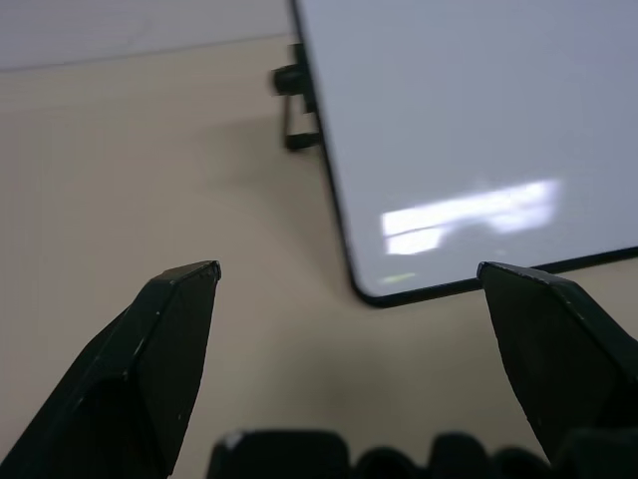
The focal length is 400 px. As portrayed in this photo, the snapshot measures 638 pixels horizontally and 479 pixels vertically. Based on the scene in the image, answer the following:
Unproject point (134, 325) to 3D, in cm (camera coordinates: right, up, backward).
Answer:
(-3.1, -1.4, -6.5)

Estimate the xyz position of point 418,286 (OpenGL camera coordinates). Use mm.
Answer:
(42, -19, -169)

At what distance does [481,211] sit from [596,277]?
59mm

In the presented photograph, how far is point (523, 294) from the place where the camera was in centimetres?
8.2

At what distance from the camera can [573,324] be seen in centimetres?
6.7

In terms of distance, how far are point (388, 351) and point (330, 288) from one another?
3.9 cm

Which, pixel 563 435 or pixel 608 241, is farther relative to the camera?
pixel 608 241

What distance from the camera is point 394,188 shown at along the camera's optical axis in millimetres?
178

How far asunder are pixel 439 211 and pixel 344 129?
57 millimetres

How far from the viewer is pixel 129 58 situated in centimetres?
39.8

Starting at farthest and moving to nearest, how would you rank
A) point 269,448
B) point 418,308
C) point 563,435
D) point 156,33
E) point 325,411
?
point 156,33
point 418,308
point 325,411
point 563,435
point 269,448

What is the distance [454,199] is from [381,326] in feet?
0.222

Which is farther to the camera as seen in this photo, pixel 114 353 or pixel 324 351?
pixel 324 351

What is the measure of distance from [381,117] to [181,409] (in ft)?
0.499

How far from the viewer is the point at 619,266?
0.178m

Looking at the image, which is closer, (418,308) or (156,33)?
(418,308)

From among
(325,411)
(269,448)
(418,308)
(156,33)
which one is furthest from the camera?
(156,33)

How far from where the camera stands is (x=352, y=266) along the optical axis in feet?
0.560

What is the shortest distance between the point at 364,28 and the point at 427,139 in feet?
0.208

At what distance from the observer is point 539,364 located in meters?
0.076

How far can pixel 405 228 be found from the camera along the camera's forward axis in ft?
0.574

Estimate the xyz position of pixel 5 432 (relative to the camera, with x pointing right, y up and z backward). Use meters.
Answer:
(-0.113, -0.069, -0.139)

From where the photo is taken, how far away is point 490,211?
0.179m
